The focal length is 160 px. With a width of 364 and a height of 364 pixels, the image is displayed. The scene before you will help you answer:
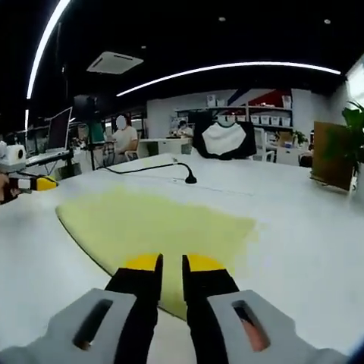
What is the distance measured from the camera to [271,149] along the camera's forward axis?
2418 mm

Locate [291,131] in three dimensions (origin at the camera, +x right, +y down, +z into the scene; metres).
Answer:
(3.228, -1.478, 3.705)

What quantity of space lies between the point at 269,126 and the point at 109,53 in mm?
4442

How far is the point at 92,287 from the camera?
0.442ft

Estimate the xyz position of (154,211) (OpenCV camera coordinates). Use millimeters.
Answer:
(-55, 61, 325)

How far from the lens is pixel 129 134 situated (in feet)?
7.638

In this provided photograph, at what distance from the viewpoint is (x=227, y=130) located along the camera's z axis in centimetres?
107.3

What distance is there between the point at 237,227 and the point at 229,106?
17.153 ft

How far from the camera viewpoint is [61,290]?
4.54 inches

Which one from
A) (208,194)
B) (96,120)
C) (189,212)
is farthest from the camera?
(96,120)

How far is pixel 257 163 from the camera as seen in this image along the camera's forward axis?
844 mm

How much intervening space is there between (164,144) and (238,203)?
134.16 inches

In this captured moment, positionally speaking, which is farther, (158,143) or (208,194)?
(158,143)

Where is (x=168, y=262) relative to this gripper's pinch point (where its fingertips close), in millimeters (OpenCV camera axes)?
(-20, 49, 58)

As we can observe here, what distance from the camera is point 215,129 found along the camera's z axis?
111.6 centimetres

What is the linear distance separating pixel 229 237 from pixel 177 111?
6183mm

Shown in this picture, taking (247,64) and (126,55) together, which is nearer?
(126,55)

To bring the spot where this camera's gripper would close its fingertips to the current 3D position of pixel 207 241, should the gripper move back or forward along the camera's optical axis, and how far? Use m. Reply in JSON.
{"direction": "forward", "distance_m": 0.101}

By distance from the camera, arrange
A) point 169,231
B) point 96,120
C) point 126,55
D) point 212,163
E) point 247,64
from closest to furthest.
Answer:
point 169,231, point 212,163, point 96,120, point 126,55, point 247,64

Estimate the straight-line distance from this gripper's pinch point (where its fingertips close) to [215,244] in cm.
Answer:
11.2

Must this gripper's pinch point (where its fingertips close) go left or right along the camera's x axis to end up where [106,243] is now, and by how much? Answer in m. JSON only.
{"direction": "left", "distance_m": 0.121}

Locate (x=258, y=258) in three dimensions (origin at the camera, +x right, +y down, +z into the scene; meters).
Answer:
(0.107, 0.106, 0.185)

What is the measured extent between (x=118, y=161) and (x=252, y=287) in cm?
245.0

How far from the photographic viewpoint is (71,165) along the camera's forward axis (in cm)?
84.0

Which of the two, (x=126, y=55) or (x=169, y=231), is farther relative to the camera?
(x=126, y=55)

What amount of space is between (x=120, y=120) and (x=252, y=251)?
8.435ft

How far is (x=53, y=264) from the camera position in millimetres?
152
